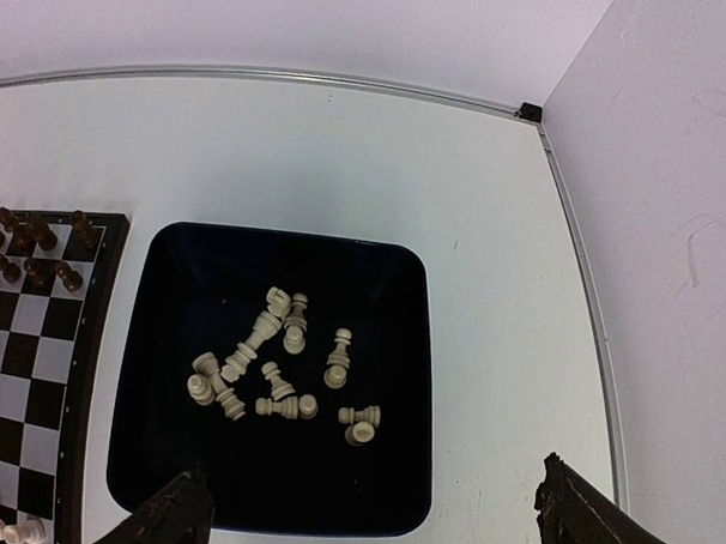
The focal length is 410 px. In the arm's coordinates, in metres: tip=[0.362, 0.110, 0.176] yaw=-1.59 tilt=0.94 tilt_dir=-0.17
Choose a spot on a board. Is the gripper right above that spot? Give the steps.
Board: pixel (52, 326)
Going straight down, the gripper lands at: (319, 485)
Gap right in the image ≈ -0.206 m
Gap up in the image ≈ 0.090 m
Image right, in the arm's axes = (cos(yaw), sin(yaw)) = (cos(-1.59), sin(-1.59)) = (-0.019, -1.000)
Image up, in the arm's axes = (-sin(yaw), cos(yaw)) = (1.000, -0.019)
Move = gap right × image right + gap up × image up = -0.206 × (-0.019, -1.000) + 0.090 × (1.000, -0.019) = (0.094, 0.204) m
Target = tip + move = (0.362, 0.110) + (0.094, 0.204) = (0.456, 0.314) m
Length of the move = √(0.094² + 0.204²) = 0.225 m
Lined up (within 0.02 m)? 0.225 ≥ 0.02, so no
